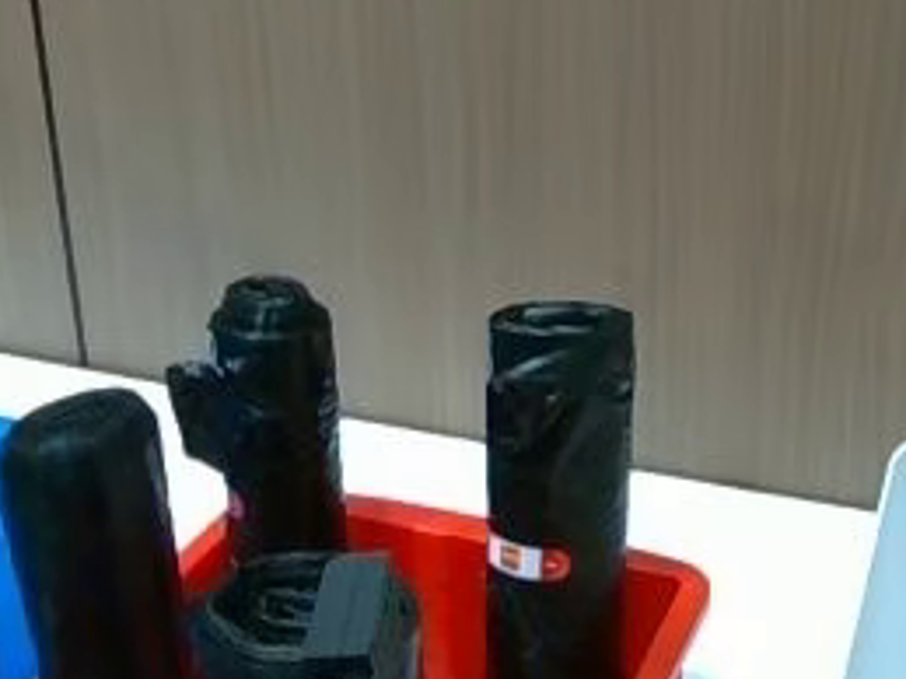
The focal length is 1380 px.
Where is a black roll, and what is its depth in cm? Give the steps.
Pixel: (564, 369)
Endpoints: (491, 556), (620, 556)
Span in pixels = 620 - 491 = 129 px
Actual span ≈ 4.1 cm
Depth = focal length × actual span / span in pixels = 1380 × 4.1 / 129 = 43.9 cm
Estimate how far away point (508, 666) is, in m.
0.43
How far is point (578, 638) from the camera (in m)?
0.43
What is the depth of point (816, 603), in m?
0.56
